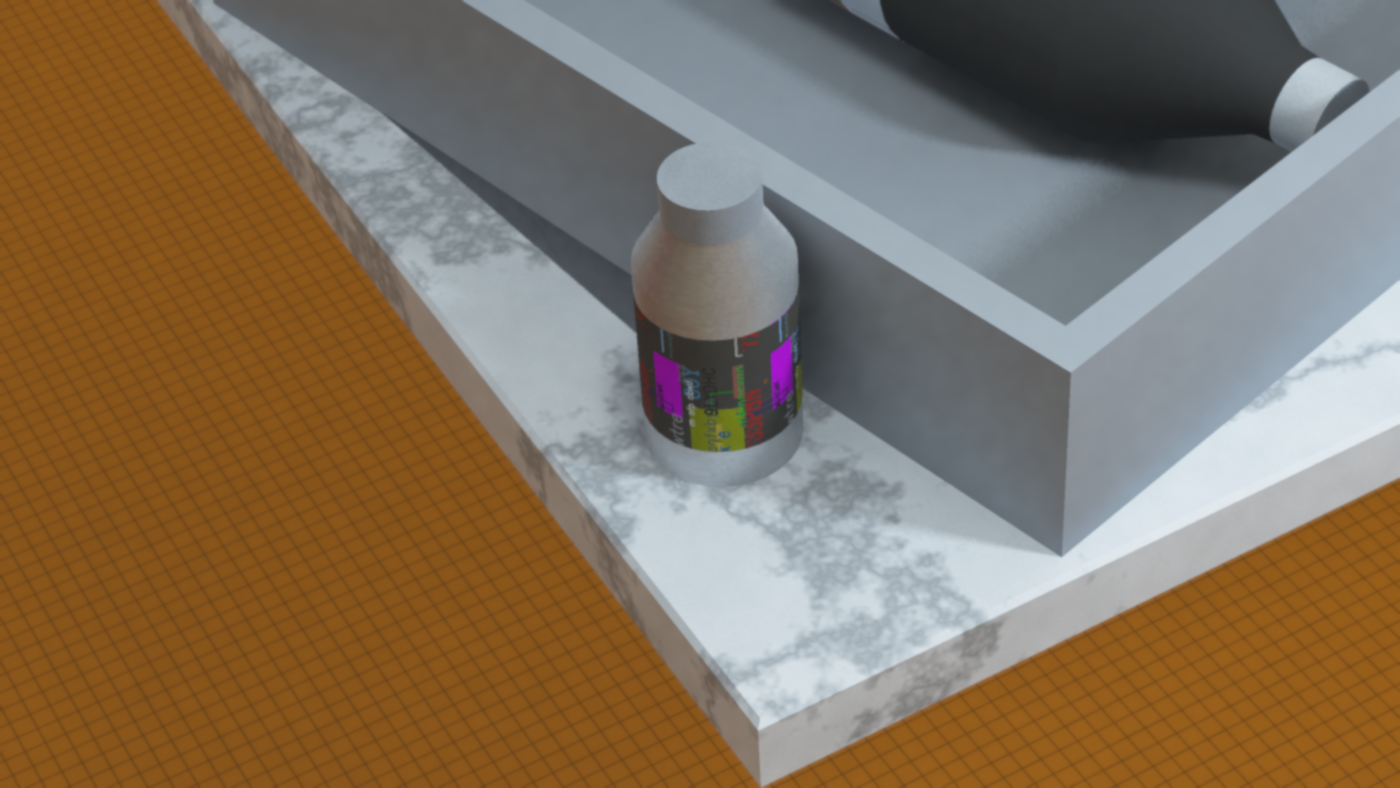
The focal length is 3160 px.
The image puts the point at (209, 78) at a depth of 245.2 centimetres.
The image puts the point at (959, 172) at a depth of 104.8 centimetres.
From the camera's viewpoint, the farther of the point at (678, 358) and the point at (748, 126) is the point at (748, 126).
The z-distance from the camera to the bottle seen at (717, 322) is 90.6 centimetres.
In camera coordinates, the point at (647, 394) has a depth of 94.4 centimetres.
